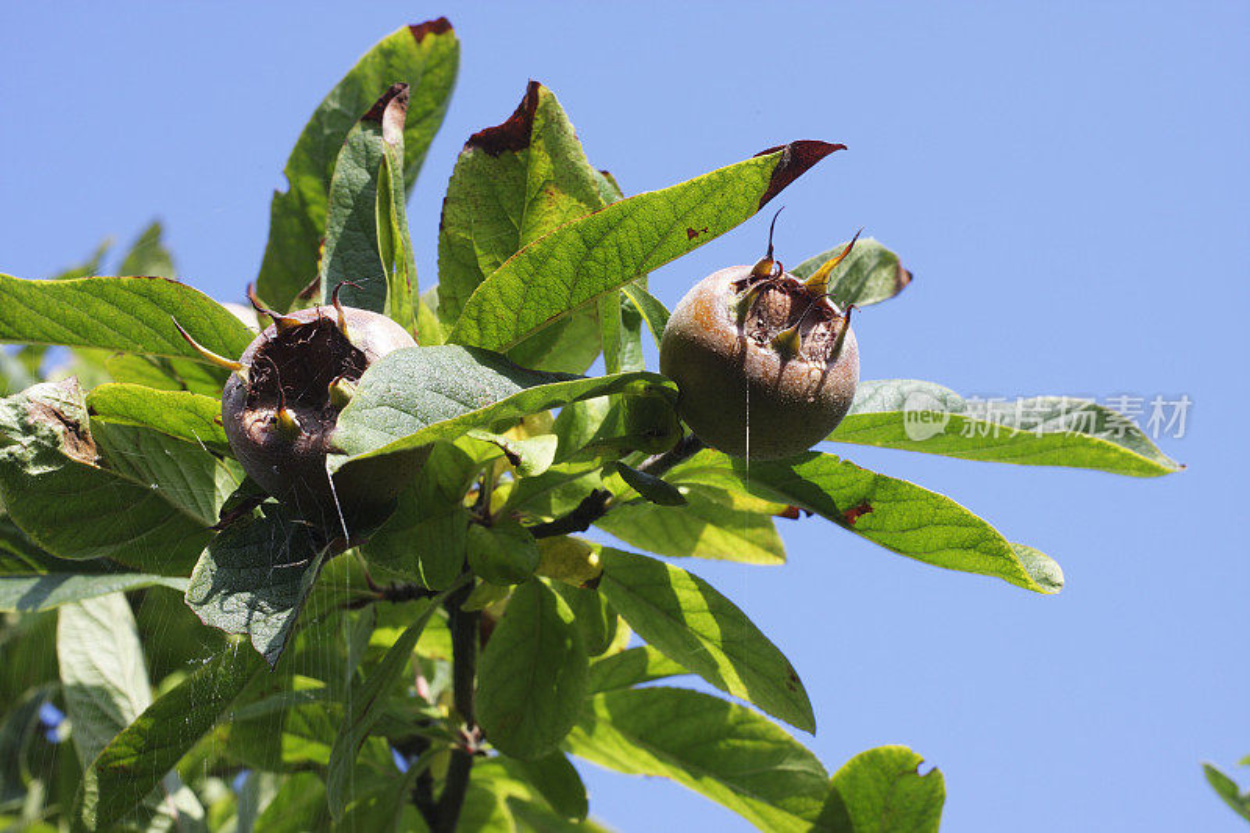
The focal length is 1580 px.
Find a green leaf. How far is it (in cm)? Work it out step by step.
Location: (622, 246)
Opposite edges: (450, 336), (838, 146)
Size in the image = √((838 - 450)² + (336 - 146)²) = 432 px
Real size ≈ 7.9 cm
Distance = focal length · real size / size in the image = 1580 · 7.9 / 432 = 28.9 cm
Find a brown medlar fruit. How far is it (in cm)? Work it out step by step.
Location: (310, 407)
Opposite edges: (300, 310), (319, 525)
Size in the image = √((319 - 300)² + (525 - 310)²) = 216 px
Real size ≈ 4.1 cm
Distance = focal length · real size / size in the image = 1580 · 4.1 / 216 = 30.0 cm
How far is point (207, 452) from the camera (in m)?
0.329
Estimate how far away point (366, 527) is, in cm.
30.9
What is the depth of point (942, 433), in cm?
30.9
